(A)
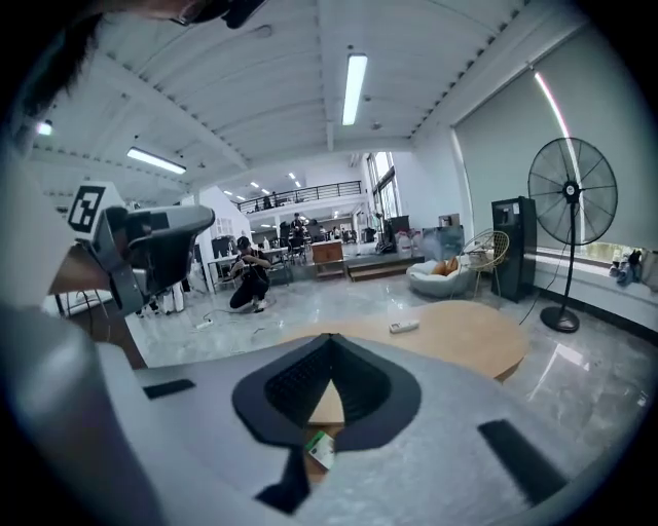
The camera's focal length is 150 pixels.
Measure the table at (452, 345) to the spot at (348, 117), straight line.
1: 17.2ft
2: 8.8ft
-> 2
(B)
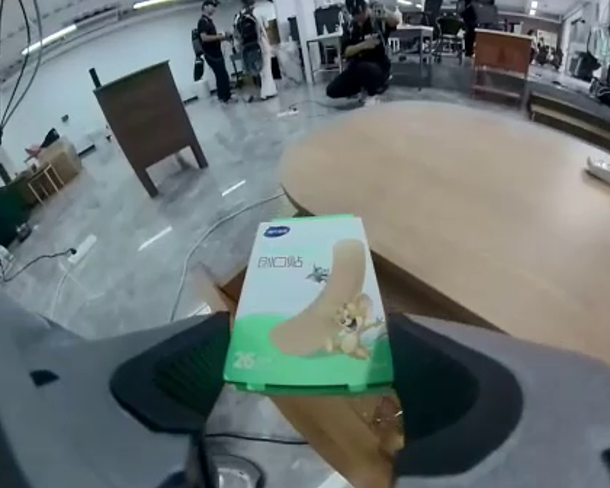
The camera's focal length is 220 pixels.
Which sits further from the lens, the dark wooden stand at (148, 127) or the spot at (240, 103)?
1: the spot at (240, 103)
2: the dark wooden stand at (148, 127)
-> 1
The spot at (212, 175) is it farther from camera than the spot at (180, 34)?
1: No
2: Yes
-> 1
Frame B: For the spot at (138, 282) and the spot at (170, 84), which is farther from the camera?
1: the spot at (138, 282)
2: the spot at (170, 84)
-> 2
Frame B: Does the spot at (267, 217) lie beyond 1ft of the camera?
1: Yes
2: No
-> 1
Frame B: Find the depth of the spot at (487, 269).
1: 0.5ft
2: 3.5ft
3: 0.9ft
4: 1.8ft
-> 1
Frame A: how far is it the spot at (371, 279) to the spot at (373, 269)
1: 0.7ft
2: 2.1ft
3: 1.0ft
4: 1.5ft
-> 3
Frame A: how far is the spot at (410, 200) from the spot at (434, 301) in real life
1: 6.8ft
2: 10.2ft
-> 2
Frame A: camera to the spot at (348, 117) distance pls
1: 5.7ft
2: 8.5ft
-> 1
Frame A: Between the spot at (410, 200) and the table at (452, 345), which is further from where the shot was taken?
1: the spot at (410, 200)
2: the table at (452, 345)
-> 1
